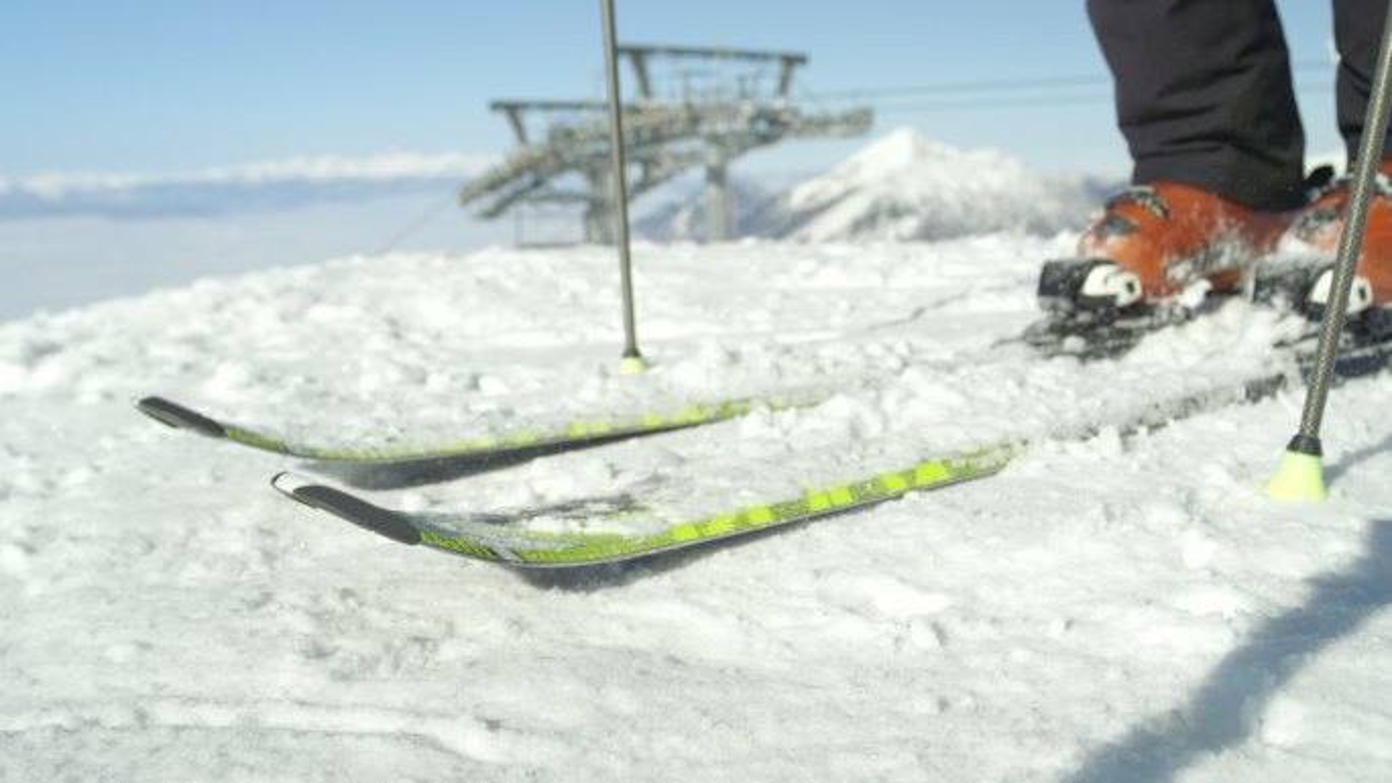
Prompt: What distance separates the ski at pixel column 458, row 450 from the ski tip at pixel column 346, row 507?
Response: 36 cm or so.

Prompt: Depth comparison between the ski tip at pixel column 346, row 507 and the ski at pixel column 458, row 450: which is farther?
Response: The ski is farther.

